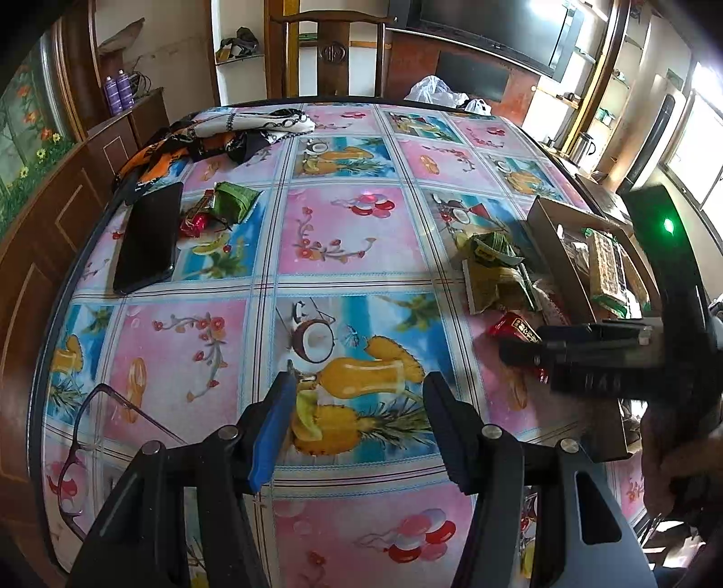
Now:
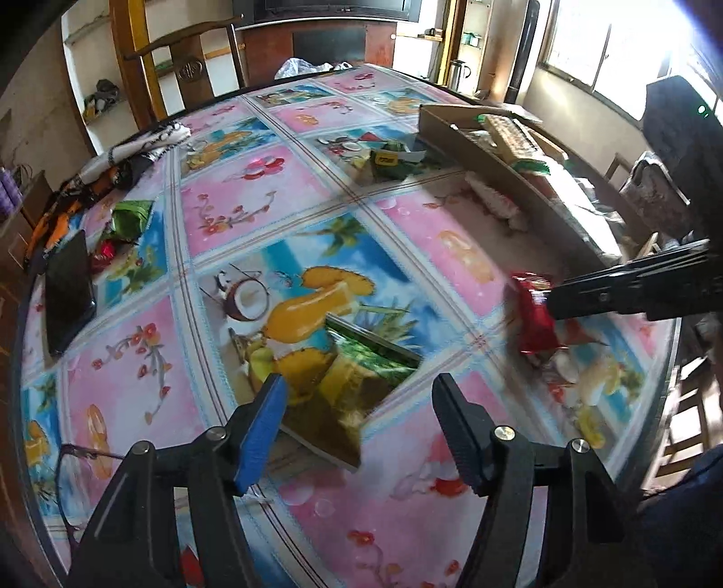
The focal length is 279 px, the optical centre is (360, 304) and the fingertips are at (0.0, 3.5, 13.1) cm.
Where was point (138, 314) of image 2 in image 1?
[212, 302]
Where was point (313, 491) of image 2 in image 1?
[300, 513]
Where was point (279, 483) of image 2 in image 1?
[277, 497]
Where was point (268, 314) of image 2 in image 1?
[327, 362]
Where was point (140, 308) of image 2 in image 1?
[214, 297]
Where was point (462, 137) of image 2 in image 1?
[562, 248]
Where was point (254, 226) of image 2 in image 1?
[345, 269]
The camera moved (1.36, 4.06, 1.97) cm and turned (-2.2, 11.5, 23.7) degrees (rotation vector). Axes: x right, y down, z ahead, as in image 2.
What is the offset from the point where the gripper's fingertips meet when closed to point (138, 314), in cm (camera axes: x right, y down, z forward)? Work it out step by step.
Match in image 1: (212, 302)
Lens distortion: too large to triangulate
Depth ~ 15.8 cm
Right of the camera ~ -16.4 cm
Down from the camera ~ 0.7 cm
From the fingertips = (right, down, depth) - fingertips = (-16.4, 0.7, 15.8) - (0.0, 3.5, 13.1) = (-16.4, -2.8, 2.7) cm
Would closing now pinch that exact spot? no
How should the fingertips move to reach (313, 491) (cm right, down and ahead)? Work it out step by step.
Match in image 1: (300, 513)
Lens distortion: too large to triangulate
Depth ~ 11.2 cm
Right of the camera ~ -2.3 cm
Down from the camera ~ 9.1 cm
From the fingertips = (right, down, depth) - fingertips = (-2.3, 9.1, 11.2) - (0.0, 3.5, 13.1) = (-2.3, 5.6, -1.9) cm
Would closing now pinch that exact spot? no
